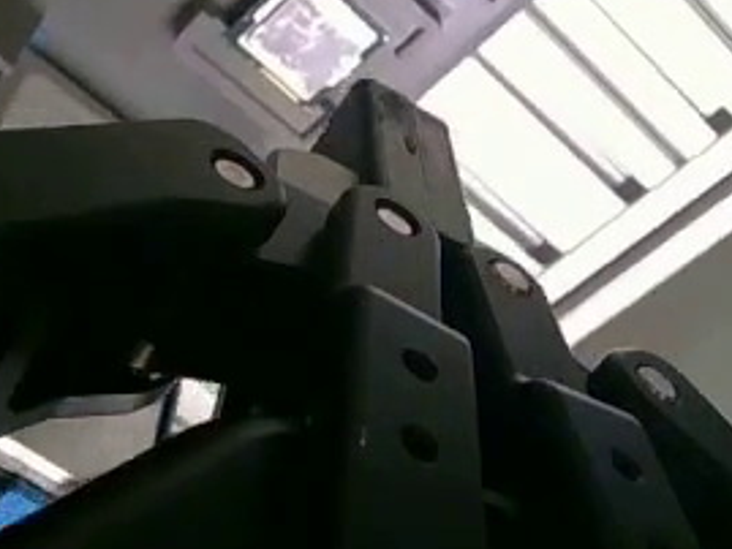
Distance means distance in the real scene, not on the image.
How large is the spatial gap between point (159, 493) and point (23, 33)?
0.880 ft

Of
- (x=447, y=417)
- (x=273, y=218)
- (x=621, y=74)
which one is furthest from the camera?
(x=621, y=74)

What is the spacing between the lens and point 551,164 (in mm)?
379

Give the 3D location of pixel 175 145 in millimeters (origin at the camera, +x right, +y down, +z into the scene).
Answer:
(-19, -13, 108)

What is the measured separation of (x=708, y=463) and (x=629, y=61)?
27.1 cm

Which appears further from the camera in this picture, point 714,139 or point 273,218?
point 714,139

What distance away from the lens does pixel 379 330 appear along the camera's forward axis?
0.306 ft

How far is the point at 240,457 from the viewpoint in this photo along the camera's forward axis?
3.32 inches

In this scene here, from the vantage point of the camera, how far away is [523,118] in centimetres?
36.7

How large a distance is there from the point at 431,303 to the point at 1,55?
0.233 m

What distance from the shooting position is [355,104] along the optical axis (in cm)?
15.4

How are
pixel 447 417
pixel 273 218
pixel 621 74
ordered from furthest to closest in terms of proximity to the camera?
pixel 621 74 > pixel 273 218 > pixel 447 417

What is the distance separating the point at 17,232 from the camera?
8.8 centimetres

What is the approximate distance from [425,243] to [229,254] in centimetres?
2.2

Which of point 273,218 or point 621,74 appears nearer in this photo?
point 273,218

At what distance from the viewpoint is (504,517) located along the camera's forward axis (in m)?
0.093

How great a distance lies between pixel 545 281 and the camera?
408 millimetres

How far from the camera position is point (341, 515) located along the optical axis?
0.073 metres

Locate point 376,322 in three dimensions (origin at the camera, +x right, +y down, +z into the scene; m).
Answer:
(0.001, 0.004, 0.094)

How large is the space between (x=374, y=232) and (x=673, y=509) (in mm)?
40

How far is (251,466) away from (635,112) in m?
0.309

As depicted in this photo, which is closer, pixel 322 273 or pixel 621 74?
pixel 322 273

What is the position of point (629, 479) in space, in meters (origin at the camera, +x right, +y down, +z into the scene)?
(0.022, 0.017, 0.090)
